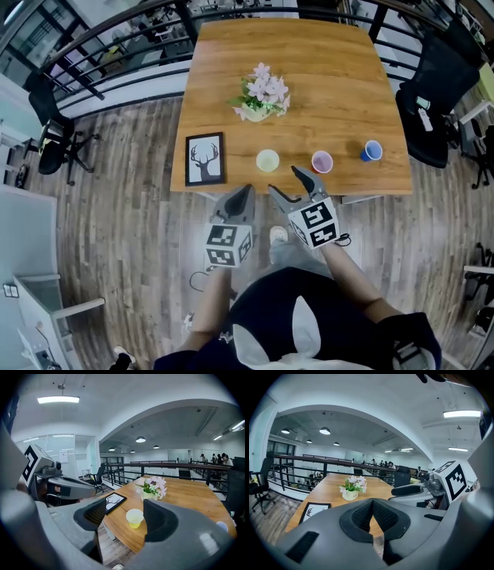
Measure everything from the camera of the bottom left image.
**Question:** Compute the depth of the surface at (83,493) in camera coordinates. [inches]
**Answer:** 3.9 in from the camera.

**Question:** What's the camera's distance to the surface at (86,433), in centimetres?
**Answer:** Maybe 202.5 cm.

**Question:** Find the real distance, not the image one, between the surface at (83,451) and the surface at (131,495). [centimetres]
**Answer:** They're about 474.7 cm apart.

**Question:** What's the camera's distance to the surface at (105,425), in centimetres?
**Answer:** Roughly 204.8 cm from the viewpoint.

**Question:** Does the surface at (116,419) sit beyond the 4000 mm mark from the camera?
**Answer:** no

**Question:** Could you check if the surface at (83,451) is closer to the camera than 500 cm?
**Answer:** yes

